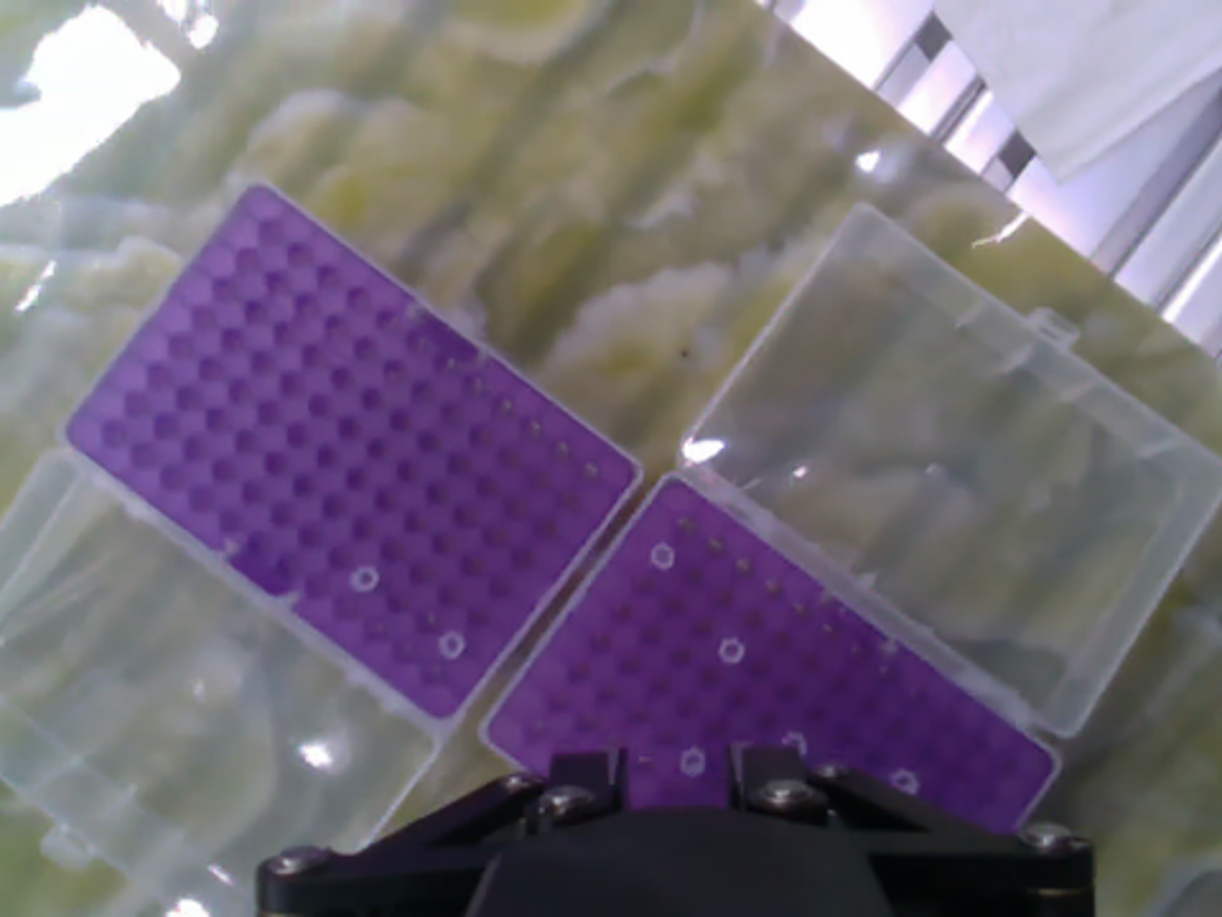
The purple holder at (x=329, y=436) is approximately 81 millimetres in width.
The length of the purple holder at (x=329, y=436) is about 120 millimetres.
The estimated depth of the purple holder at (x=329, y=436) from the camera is 287 millimetres.
